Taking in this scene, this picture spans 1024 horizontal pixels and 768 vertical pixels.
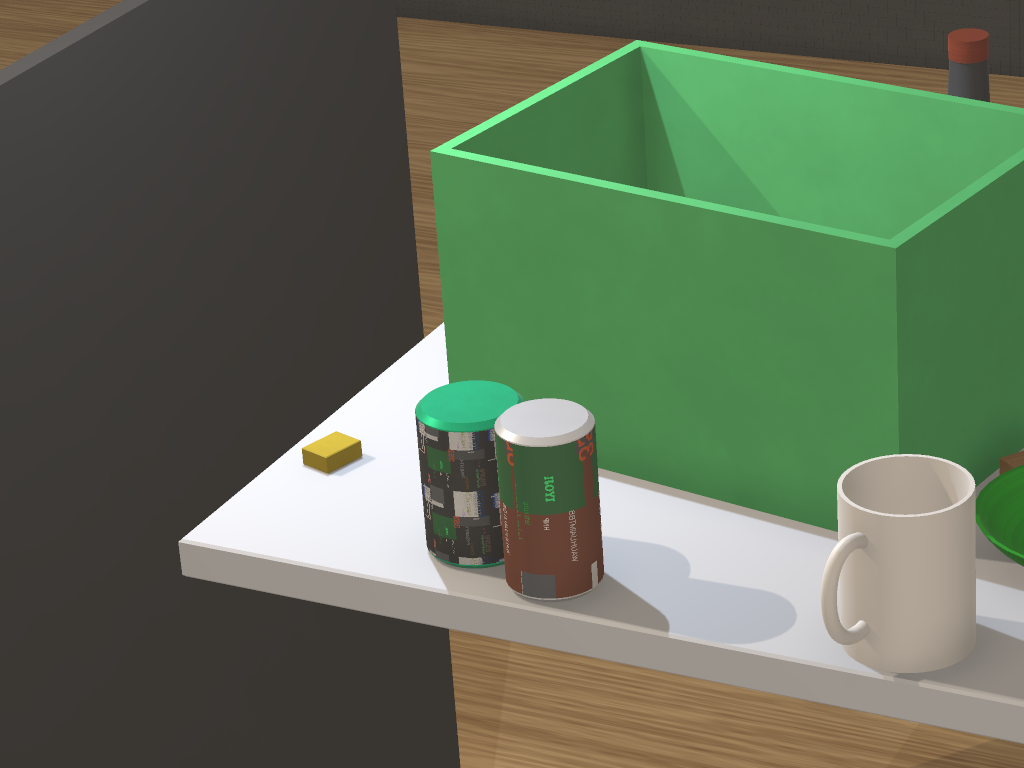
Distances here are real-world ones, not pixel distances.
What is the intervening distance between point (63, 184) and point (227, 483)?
38.9 centimetres

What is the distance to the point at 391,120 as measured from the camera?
298.3 centimetres

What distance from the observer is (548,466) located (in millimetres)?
2102

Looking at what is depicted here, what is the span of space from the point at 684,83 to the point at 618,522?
1.293 feet

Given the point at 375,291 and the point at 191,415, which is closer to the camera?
the point at 191,415

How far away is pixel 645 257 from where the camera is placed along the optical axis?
2.220 metres

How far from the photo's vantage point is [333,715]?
120.00 inches

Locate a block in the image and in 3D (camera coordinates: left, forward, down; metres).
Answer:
(332, 452), at (0.130, 2.342, 0.049)

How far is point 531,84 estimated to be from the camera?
18.623 feet

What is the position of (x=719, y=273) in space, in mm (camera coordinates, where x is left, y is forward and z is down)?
(-140, 2187, -75)

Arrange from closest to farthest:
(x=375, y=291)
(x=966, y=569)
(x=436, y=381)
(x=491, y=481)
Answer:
(x=966, y=569) < (x=491, y=481) < (x=436, y=381) < (x=375, y=291)

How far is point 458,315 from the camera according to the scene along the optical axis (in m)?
2.348

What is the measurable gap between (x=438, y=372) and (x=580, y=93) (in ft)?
0.798

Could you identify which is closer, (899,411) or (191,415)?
(899,411)

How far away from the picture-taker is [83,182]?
2.552 metres

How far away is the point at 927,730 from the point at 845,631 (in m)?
1.688

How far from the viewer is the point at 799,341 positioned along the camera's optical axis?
2.168 metres

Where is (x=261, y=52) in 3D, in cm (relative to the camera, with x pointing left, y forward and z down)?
(21.3, 276.3, -28.2)

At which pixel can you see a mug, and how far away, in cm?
(903, 564), 200.4 cm
